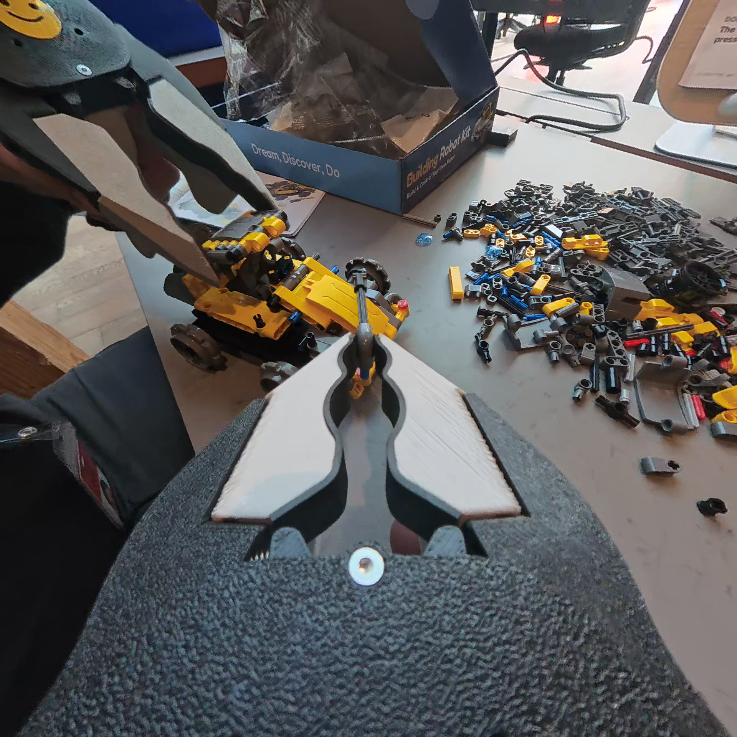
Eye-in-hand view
Compute the depth of pixel [42, 195] in camera coordinates. In cm, please. Digits only.
=> 21.0
I need to know: is pixel [259, 233] over 40 cm from the camera?
=> No
At what distance from the camera does pixel [422, 435] appear in cm? Digits only.
=> 8.3
Is pixel [131, 286] or pixel [49, 126] the nearer one?
=> pixel [49, 126]
Give me the range from the camera to pixel [236, 234]. In cm, please. Digits only.
=> 18.7
